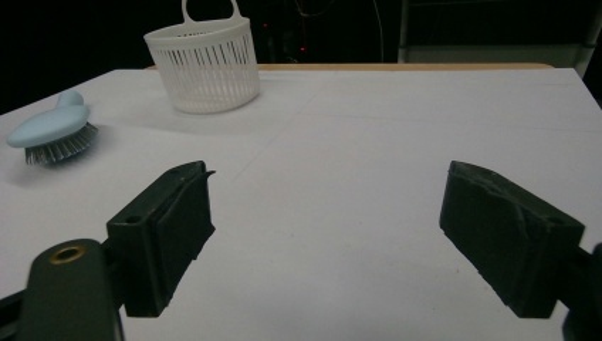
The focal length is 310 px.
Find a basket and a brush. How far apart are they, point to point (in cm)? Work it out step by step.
Basket: pixel (206, 67), depth ≈ 35.0 cm
Brush: pixel (51, 135), depth ≈ 29.4 cm
Gap across the image ≈ 15.6 cm
Depth gap = 35.0 − 29.4 = 5.6 cm
Distance = √(gap across the image² + depth gap²) = √(15.6² + 5.6²) = 16.6 cm
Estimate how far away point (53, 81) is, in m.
1.124
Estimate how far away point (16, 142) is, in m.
0.294
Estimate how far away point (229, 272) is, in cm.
18.4
